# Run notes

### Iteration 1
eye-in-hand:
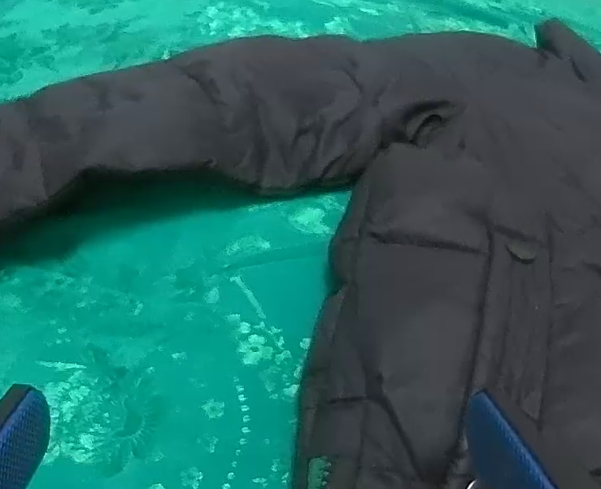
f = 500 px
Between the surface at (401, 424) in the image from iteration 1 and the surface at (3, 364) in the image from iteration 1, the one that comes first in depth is the surface at (401, 424) in the image from iteration 1.
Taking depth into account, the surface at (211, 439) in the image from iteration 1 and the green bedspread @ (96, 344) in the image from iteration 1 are 6 centimeters apart.

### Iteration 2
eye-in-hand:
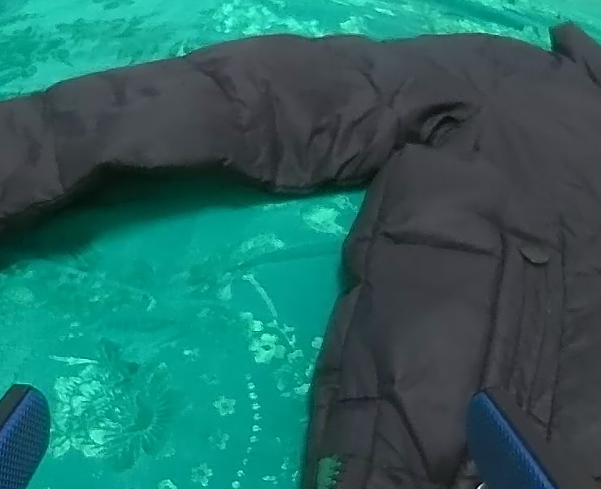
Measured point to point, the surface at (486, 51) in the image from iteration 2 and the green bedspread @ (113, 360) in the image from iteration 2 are 35 centimeters apart.
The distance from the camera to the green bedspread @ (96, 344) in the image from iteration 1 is 18 centimeters.
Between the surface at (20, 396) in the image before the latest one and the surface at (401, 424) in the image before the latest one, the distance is 11 centimeters.
